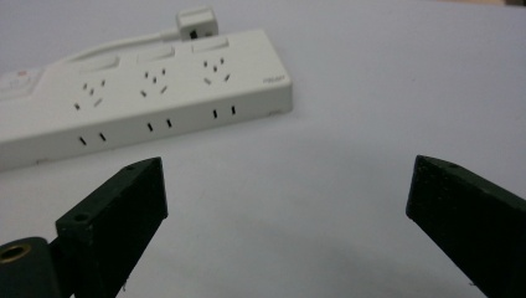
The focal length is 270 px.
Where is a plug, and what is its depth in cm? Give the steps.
Position in the image: (196, 20)
Edges: (177, 26), (215, 19)
Size in the image = √((215 - 177)² + (26 - 19)²) = 39 px
Physical size ≈ 3.4 cm
Distance = focal length × physical size / size in the image = 270 × 3.4 / 39 = 23.5 cm
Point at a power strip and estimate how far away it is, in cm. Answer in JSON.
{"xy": [108, 102], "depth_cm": 17.8}
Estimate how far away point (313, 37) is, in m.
0.266
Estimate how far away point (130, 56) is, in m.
0.216
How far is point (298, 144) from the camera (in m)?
0.174
